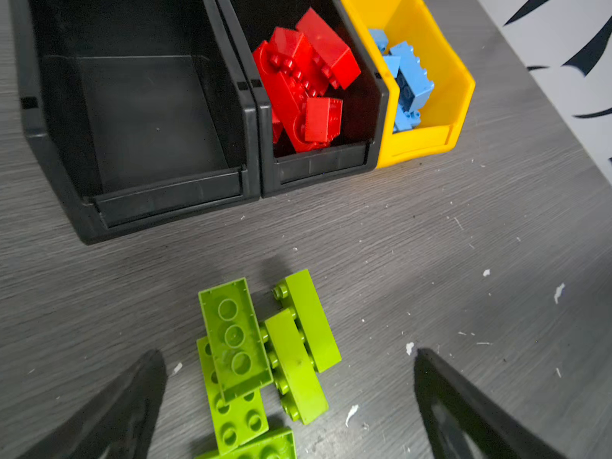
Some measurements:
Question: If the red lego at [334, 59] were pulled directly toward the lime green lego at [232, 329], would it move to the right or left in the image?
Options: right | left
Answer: left

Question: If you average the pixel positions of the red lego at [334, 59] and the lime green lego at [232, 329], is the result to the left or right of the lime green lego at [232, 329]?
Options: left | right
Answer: right

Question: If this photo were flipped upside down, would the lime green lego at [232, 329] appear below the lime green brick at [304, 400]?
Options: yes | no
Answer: yes

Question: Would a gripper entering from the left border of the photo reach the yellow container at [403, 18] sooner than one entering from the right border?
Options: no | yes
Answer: no

